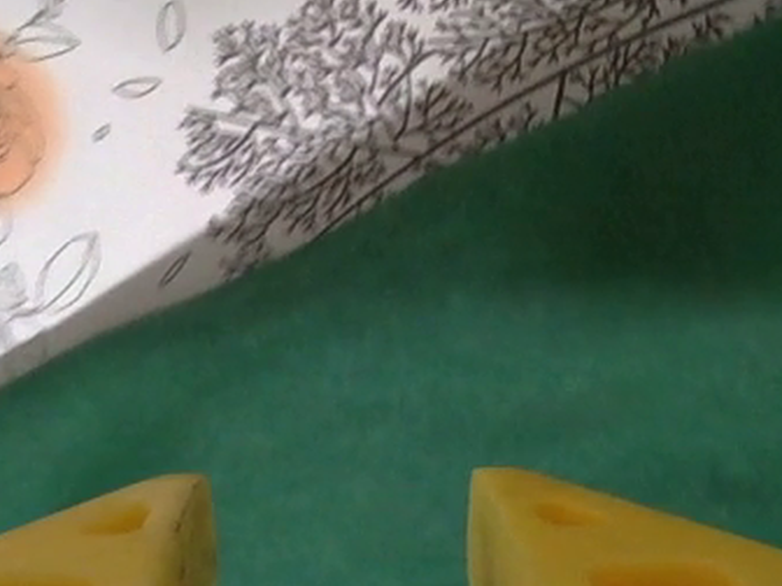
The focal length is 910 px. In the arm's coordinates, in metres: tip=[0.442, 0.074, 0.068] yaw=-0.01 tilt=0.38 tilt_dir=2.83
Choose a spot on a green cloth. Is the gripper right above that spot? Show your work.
Green cloth: pixel (755, 301)
Where the gripper would land: (444, 319)
Error right in the image ≈ 0.041 m
Error up in the image ≈ 0.008 m
Image right, in the arm's axes = (cos(yaw), sin(yaw)) = (cos(-0.01), sin(-0.01)) = (1.000, -0.010)
Image up, in the arm's axes = (-sin(yaw), cos(yaw)) = (0.010, 1.000)
Move = error right × image right + error up × image up = 0.041 × (1.000, -0.010) + 0.008 × (0.010, 1.000) = (0.041, 0.008) m
Target = tip + move = (0.442, 0.074) + (0.041, 0.008) = (0.483, 0.082) m
Length of the move = √(0.041² + 0.008²) = 0.042 m
Lined up (within 0.02 m)? 0.042 ≥ 0.02, so no
